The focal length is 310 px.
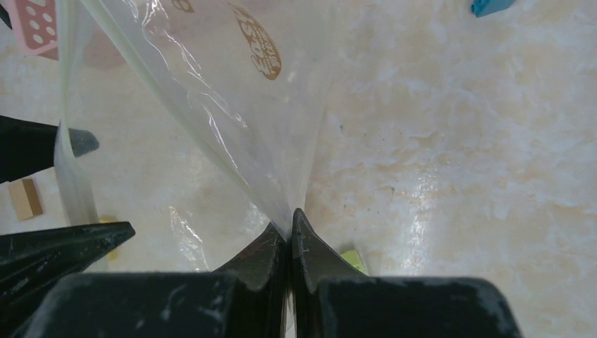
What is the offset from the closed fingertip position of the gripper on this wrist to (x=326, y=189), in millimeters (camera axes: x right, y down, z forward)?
(34, 0, 180)

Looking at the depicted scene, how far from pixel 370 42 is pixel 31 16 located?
0.348 m

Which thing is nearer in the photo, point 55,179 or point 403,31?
point 403,31

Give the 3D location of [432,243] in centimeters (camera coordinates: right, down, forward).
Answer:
(13.7, 7.5, 31.1)

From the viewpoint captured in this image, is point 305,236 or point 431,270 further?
point 431,270

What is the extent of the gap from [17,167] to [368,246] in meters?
0.295

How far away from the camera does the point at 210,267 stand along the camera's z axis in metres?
0.357

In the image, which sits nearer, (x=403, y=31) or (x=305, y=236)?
(x=305, y=236)

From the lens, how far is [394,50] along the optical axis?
12.25 inches

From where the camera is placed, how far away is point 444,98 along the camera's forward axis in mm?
304

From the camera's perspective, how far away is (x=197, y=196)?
0.357 m

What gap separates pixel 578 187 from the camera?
28.5cm

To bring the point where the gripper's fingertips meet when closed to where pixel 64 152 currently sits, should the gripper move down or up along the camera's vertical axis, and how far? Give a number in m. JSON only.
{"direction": "up", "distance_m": 0.033}

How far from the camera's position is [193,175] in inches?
14.04

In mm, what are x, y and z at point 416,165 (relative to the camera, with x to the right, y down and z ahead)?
(120, -6, 311)

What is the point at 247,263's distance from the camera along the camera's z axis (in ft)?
0.269

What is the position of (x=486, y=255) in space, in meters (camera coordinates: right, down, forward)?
(0.187, 0.085, 0.302)

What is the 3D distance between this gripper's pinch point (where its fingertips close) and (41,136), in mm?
163

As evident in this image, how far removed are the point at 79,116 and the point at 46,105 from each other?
5.2 centimetres

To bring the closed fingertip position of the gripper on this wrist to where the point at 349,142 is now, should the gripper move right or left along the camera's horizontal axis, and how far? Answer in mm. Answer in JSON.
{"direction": "right", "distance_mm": 58}

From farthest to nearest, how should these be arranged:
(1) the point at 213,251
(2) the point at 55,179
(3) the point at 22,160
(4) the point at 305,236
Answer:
(2) the point at 55,179 > (1) the point at 213,251 > (3) the point at 22,160 > (4) the point at 305,236

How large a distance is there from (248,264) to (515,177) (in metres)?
0.311

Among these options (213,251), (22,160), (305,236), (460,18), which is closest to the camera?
(305,236)

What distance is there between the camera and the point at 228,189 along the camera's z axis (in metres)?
0.349

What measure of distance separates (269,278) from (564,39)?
36.5 cm

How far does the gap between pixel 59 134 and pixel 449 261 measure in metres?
0.347

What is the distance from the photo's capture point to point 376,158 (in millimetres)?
318
